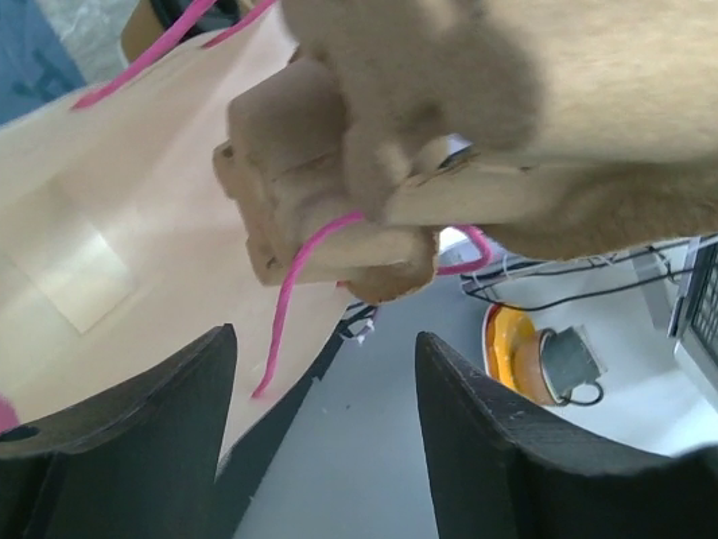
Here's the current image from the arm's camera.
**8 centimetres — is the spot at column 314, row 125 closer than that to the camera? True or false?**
false

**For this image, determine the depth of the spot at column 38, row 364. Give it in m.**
roughly 0.372 metres

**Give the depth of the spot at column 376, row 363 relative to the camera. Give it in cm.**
roughly 66.5 centimetres

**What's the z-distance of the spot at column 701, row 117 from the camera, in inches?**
roughly 3.0 inches

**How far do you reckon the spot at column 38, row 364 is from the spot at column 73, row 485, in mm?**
roughly 371 millimetres

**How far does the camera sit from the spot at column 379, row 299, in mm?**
roughly 203 millimetres

